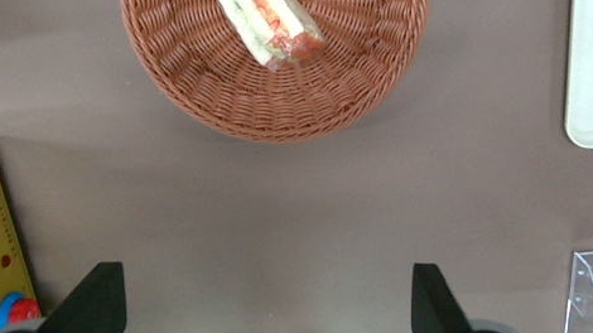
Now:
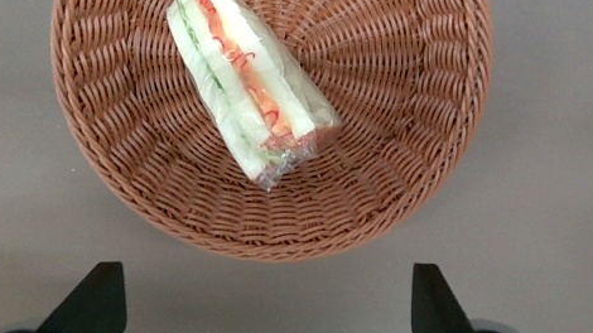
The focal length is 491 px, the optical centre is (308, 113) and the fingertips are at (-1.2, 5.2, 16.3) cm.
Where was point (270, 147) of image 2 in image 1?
[275, 43]
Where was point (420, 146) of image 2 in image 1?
[382, 57]
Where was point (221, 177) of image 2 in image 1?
[238, 85]
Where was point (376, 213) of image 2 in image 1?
[351, 105]
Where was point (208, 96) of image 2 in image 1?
[232, 14]
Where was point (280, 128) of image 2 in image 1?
[281, 30]
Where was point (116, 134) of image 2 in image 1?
[164, 50]
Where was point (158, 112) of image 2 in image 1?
[191, 36]
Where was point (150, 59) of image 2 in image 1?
out of view
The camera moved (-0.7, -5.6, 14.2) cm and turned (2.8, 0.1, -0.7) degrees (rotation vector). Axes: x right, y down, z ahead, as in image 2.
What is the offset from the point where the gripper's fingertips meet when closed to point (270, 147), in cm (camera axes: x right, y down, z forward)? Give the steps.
Match in image 1: (275, 43)
Lens distortion: small
Corrected for the turn = (275, 43) rotated by (-2.8, -0.1, 0.7) degrees = (275, 67)
Parallax in y = 67 - 147 = -80 px
Pixels from centre = 67 - 113 = -46 px
Depth = (focal length × move down - pixels from centre × move ahead) / parallax = (491 × (-5.6) - (-46) × 14.2) / (-80) = (-2749.6 - (-653.2)) / (-80) = -2096.4 / (-80) = 26.2 cm
Right of the camera = (x - centre x) × depth / focal length = (270 - 308) × 26.2 / 491 = -2.0 cm
Down from the camera = (y - centre y) × depth / focal length = (147 - 113) × 26.2 / 491 = 1.8 cm
From the fingertips = (right, down, depth) - fingertips = (-2.0, 1.8, 26.2) - (-1.2, 5.2, 16.3) = (-0.8, -3.4, 9.9) cm
Between the fingers? no
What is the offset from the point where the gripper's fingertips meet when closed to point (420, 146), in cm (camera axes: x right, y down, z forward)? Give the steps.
Match in image 1: (382, 57)
Lens distortion: small
Corrected for the turn = (382, 57) rotated by (-2.8, -0.1, 0.7) degrees = (381, 82)
Parallax in y = 82 - 146 = -64 px
Pixels from centre = 82 - 113 = -31 px
Depth = (focal length × move down - pixels from centre × move ahead) / parallax = (491 × (-5.6) - (-31) × 14.2) / (-64) = (-2749.6 - (-440.2)) / (-64) = -2309.4 / (-64) = 36.1 cm
Right of the camera = (x - centre x) × depth / focal length = (420 - 308) × 36.1 / 491 = 8.2 cm
Down from the camera = (y - centre y) × depth / focal length = (146 - 113) × 36.1 / 491 = 2.4 cm
From the fingertips = (right, down, depth) - fingertips = (8.2, 2.4, 36.1) - (-1.2, 5.2, 16.3) = (9.4, -2.8, 19.8) cm
Between the fingers? no
